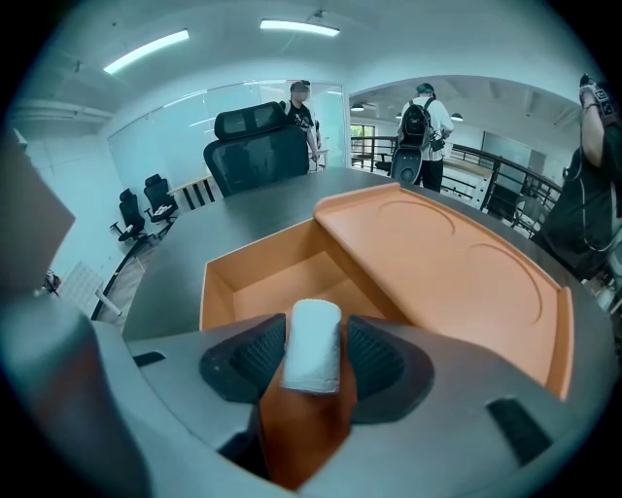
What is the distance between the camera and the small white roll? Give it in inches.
4 inches or so.

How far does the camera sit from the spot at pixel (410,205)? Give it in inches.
The depth is 6 inches.

